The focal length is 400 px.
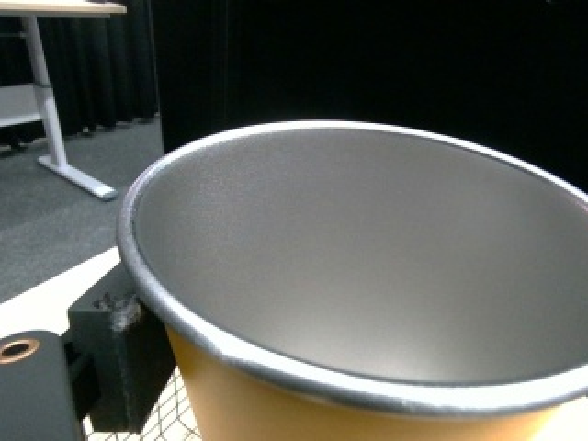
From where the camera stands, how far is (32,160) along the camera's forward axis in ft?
6.384

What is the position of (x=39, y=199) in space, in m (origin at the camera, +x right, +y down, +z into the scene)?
(-1.016, -0.085, 1.671)

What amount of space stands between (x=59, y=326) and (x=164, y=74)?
45.92 inches

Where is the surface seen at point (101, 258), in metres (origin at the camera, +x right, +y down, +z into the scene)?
(-0.185, 0.036, 0.400)

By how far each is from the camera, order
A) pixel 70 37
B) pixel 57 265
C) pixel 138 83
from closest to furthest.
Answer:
pixel 57 265 → pixel 70 37 → pixel 138 83

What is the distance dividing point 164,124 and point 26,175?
848mm

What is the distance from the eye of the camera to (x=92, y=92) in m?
2.203

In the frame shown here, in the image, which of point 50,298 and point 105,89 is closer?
point 50,298

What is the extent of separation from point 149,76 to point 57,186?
0.957m

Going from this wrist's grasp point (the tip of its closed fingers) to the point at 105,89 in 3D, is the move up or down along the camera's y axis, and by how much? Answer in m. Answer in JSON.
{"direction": "up", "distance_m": 0.713}

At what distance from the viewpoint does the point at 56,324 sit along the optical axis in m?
0.327

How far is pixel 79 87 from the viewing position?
83.97 inches

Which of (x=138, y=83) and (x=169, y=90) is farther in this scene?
(x=138, y=83)

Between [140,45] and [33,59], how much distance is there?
2.625ft

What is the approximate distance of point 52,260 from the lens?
136.3 cm

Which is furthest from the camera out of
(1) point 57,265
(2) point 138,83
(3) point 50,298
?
(2) point 138,83

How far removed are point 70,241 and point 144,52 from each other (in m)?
1.348

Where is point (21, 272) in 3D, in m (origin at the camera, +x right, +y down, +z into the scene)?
(-0.848, 0.164, 1.304)

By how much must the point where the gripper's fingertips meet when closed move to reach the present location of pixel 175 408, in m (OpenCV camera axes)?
(-0.096, 0.116, 0.155)

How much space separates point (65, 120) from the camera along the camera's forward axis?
214.3 centimetres

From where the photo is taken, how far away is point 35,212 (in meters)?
1.594

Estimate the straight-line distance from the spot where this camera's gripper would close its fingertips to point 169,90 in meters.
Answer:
1.385

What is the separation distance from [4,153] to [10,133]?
0.119 meters

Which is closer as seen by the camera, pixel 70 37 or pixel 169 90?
pixel 169 90

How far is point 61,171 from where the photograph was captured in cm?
179.2

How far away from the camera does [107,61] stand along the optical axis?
2.173 metres
